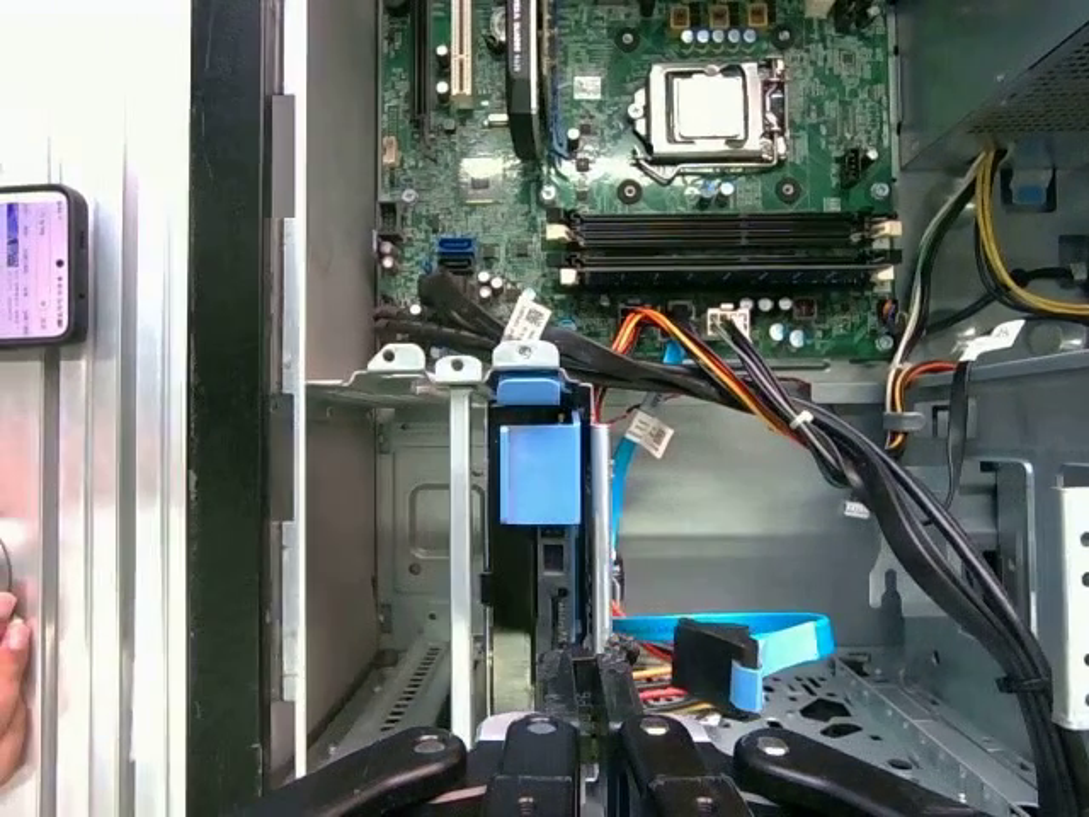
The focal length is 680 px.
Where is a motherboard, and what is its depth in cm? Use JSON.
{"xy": [606, 157], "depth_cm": 31.9}
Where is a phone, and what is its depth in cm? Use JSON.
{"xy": [43, 217], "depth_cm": 32.8}
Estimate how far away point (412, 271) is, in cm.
31.8
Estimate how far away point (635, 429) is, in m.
0.279
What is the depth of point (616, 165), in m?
0.319
